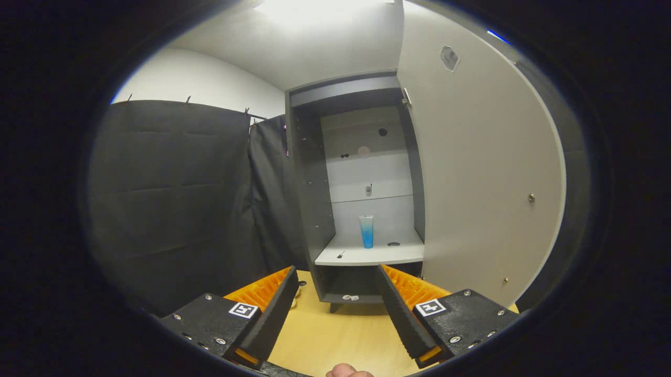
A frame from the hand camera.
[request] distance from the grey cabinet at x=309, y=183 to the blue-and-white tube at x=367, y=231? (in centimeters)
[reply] 26.6 cm.
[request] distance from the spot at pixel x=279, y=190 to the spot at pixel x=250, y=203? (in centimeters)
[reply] 24.5 cm.
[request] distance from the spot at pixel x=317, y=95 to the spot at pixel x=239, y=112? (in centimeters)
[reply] 111.6 cm.
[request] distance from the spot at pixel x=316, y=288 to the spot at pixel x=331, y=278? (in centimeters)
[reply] 12.1 cm.
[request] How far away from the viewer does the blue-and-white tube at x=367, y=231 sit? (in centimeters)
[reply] 56.3 cm.
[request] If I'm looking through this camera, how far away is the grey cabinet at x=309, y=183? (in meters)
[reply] 0.549 m.
